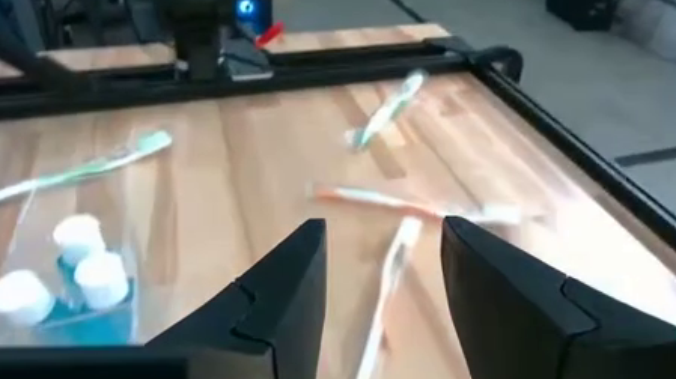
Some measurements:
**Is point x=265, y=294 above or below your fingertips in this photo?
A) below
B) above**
A

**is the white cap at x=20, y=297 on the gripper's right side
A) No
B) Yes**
A

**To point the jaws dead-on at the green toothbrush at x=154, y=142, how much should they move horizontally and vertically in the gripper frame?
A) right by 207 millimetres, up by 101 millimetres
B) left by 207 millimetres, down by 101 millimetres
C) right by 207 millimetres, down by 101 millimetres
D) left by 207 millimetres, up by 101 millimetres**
B

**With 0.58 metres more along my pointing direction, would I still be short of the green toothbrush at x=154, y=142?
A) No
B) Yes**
A

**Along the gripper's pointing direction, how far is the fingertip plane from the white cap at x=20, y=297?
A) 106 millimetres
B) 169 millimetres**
A

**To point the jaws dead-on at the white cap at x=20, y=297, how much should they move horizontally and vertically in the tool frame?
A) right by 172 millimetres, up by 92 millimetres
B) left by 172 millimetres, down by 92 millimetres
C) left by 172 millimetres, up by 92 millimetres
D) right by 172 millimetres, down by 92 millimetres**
B

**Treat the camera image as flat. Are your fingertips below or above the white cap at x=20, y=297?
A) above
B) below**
A

